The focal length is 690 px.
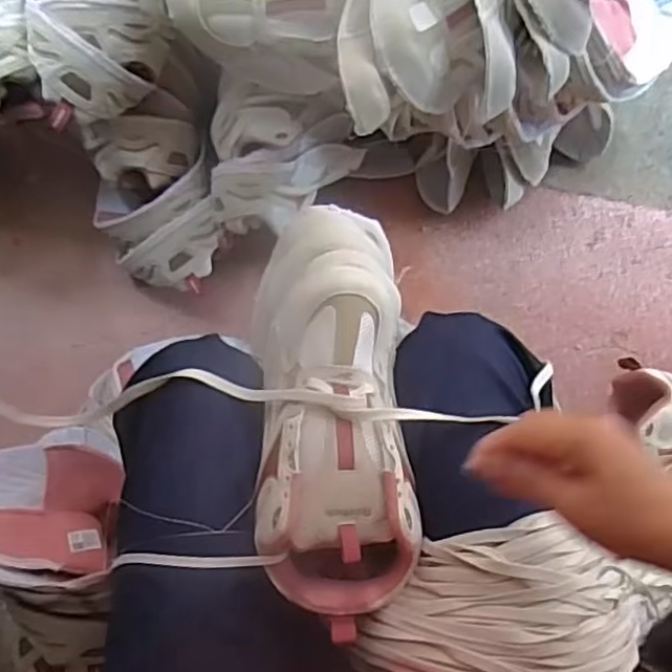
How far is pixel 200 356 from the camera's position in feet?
1.692

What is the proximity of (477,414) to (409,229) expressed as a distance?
1.899 ft

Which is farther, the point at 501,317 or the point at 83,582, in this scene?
the point at 501,317

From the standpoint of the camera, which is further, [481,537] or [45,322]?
[45,322]

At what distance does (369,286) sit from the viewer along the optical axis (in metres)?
0.472

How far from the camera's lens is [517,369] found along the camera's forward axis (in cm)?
50.3

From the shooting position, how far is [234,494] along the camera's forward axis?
0.446m

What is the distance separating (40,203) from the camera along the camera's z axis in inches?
39.71

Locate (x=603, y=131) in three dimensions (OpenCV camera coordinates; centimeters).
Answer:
(38.0, -28.5, 103.1)

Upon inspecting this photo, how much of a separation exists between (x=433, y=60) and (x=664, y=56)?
47.2cm

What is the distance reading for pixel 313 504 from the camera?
1.371ft

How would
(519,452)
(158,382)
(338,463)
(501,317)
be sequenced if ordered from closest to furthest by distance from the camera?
(519,452), (338,463), (158,382), (501,317)

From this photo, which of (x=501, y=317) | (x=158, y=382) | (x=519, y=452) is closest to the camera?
(x=519, y=452)

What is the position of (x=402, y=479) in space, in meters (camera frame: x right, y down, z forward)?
(0.043, 0.094, 0.439)

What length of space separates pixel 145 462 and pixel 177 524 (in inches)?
2.25

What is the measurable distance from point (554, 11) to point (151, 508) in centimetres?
54.5

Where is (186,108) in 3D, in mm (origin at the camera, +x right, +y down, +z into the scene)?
(-191, -284, 923)

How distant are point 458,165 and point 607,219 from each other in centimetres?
23.2

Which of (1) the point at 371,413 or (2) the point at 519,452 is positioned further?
(1) the point at 371,413

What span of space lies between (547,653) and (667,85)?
96.5 cm

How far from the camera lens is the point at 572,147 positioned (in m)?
1.050

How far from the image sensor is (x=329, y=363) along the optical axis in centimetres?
45.1

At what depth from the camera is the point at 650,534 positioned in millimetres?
315
